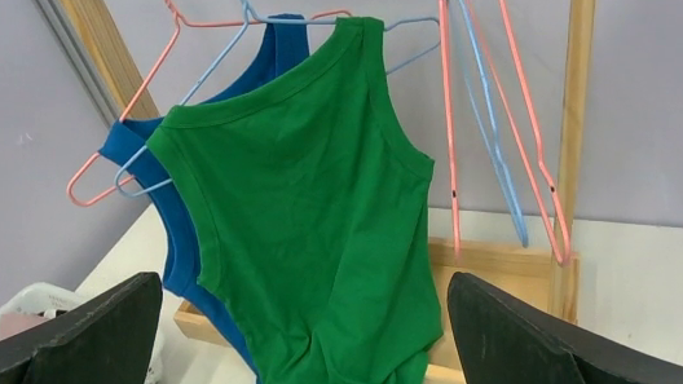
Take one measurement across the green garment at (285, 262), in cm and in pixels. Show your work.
True size ≈ 28.2 cm
Edges: (209, 291), (426, 210)
Size in pixels = sqrt((426 - 209)^2 + (291 - 210)^2) = 232 px
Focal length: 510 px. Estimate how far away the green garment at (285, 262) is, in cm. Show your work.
Distance = focal length * true size / size in pixels = 510 * 28.2 / 232 = 62.0 cm
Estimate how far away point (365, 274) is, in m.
0.612
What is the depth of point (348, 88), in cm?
54.9
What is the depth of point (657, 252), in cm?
73.1
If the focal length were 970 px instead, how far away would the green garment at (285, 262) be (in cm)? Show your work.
Distance = focal length * true size / size in pixels = 970 * 28.2 / 232 = 117.9 cm
